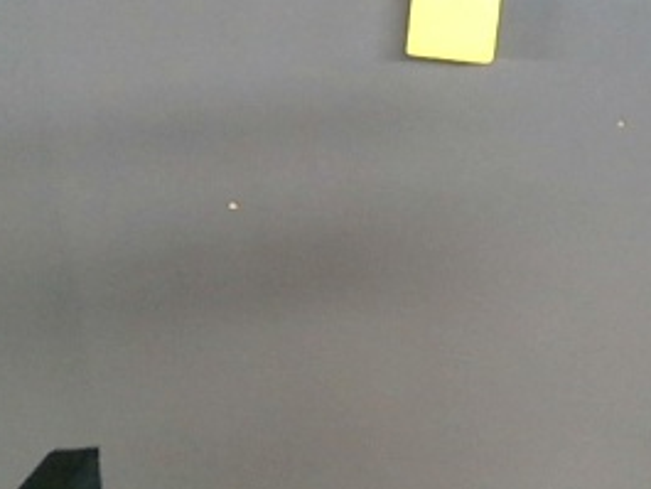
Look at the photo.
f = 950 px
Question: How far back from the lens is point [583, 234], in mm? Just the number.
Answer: 585

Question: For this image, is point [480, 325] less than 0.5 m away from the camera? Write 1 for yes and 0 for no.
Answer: 0

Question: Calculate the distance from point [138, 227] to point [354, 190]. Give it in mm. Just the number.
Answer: 140

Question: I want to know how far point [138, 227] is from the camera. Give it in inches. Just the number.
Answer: 24.6

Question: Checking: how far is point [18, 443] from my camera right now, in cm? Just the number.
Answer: 67.7

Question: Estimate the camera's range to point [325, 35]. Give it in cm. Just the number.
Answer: 57.4

